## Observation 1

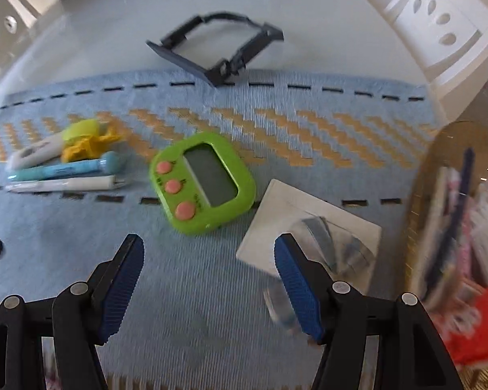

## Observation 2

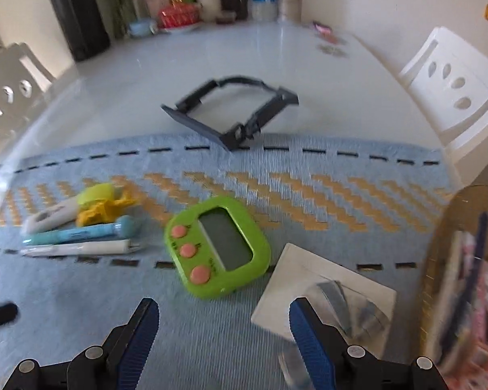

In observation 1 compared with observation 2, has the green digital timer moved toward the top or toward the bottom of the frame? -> toward the top
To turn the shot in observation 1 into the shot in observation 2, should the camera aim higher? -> yes
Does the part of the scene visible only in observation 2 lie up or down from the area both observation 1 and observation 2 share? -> up
